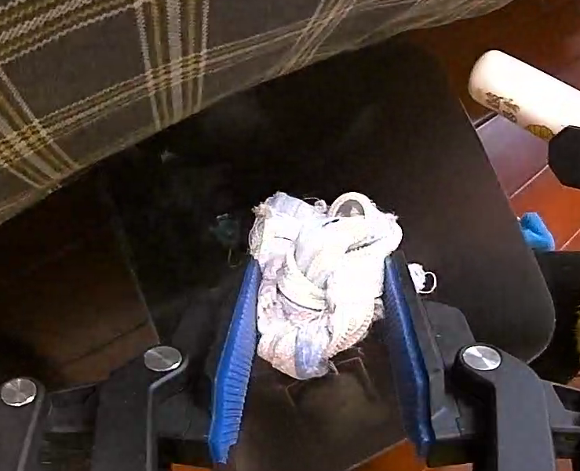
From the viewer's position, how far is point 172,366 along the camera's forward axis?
0.260 feet

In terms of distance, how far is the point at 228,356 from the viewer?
8.5 cm

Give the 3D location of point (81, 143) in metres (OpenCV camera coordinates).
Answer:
(-0.053, -0.021, 0.112)

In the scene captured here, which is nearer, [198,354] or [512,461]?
[512,461]

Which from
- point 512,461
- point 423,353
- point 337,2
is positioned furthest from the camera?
point 337,2

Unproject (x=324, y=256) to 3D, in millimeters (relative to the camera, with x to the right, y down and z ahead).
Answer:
(8, 5, 115)

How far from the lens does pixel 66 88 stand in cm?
8.3

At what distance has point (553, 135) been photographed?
0.410 feet

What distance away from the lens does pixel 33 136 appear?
3.69 inches

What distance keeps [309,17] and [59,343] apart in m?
0.35

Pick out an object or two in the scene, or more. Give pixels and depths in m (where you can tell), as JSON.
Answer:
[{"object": "black bin", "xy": [480, 238]}, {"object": "bottle", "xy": [527, 105], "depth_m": 0.127}, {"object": "crumpled white tissue wad", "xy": [323, 277], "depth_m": 0.113}]

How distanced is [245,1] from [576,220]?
52.9cm

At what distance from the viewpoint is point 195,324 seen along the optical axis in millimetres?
96

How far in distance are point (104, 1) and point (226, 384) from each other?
0.218 ft

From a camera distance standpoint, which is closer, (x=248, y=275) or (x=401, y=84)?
(x=248, y=275)

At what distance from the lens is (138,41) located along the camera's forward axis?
82mm

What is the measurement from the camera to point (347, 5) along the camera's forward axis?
0.364 feet

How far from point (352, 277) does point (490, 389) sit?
0.154 feet
